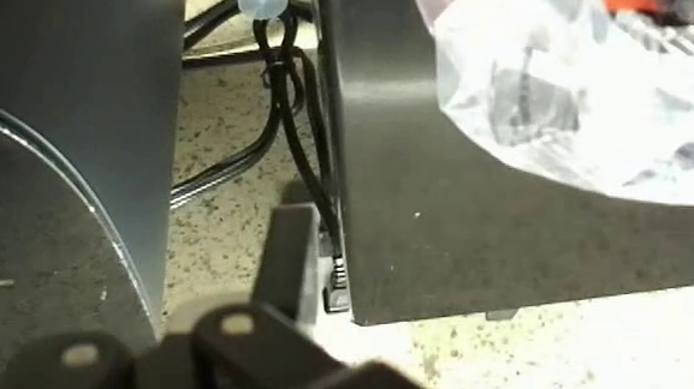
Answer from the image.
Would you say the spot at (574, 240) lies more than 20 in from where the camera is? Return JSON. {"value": false}
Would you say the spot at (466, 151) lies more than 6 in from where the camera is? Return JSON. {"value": true}
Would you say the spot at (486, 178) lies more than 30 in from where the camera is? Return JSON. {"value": false}
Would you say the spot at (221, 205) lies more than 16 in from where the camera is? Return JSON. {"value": true}
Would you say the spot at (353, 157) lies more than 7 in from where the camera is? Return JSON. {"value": true}
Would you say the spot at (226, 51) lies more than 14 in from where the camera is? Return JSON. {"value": true}
